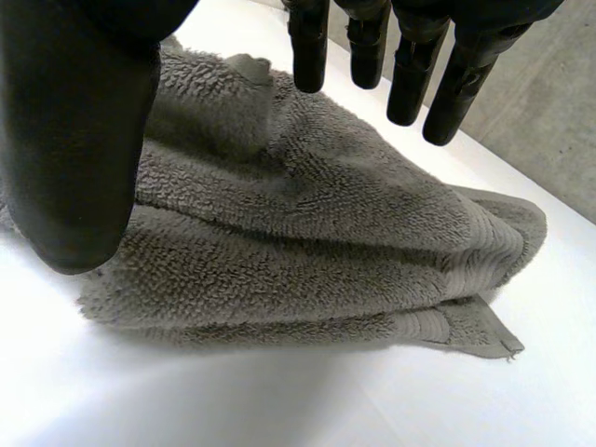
pixel [399, 35] depth from viewpoint: 70 cm.
depth reading for pixel [558, 141]: 55 cm.
pixel [582, 250] z distance from camera: 43 cm.
depth reading for pixel [569, 141]: 54 cm.
sensor-to-pixel [496, 172] distance: 53 cm.
pixel [586, 231] distance from viewpoint: 49 cm.
pixel [572, 22] z distance from camera: 51 cm.
